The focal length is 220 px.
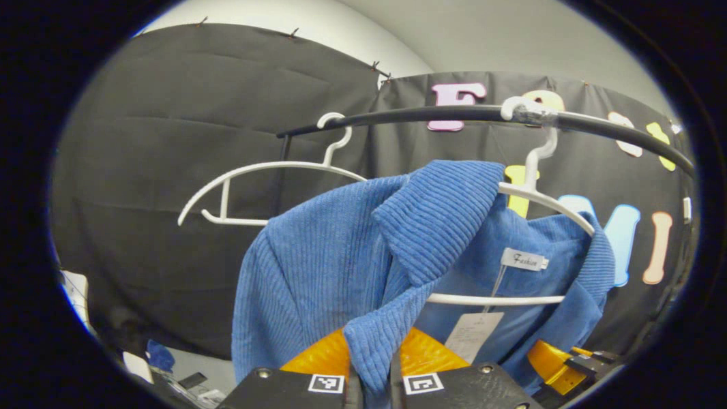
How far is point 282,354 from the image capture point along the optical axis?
13.0cm

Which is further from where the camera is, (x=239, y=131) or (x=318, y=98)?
(x=318, y=98)

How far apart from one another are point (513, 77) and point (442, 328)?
1212 millimetres

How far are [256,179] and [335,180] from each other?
37.7 centimetres

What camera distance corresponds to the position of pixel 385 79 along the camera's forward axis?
1.264 m

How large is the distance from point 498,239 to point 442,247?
0.078 m

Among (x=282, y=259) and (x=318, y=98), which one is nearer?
(x=282, y=259)

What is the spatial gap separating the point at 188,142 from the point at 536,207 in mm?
1320

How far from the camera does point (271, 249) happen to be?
136 millimetres

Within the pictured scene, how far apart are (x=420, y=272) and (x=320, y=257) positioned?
69 mm

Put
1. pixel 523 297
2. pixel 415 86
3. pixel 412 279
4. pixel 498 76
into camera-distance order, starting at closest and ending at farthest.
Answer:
pixel 412 279 → pixel 523 297 → pixel 498 76 → pixel 415 86

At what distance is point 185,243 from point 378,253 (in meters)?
0.908

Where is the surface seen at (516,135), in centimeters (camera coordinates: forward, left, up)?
(68.6, -62.3, 32.6)

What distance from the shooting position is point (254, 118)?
789mm

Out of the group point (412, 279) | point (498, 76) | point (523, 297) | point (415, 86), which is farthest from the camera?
point (415, 86)

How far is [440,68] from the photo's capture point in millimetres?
2408

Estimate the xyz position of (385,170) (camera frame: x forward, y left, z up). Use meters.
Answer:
(1.008, -0.104, 0.181)

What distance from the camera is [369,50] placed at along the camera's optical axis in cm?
152.6

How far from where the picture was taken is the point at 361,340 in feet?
0.254

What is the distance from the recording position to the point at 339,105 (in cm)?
104.7

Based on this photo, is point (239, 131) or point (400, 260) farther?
point (239, 131)

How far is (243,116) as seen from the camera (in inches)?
29.76

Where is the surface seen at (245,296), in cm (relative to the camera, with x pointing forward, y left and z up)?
(12.7, 8.6, -7.5)
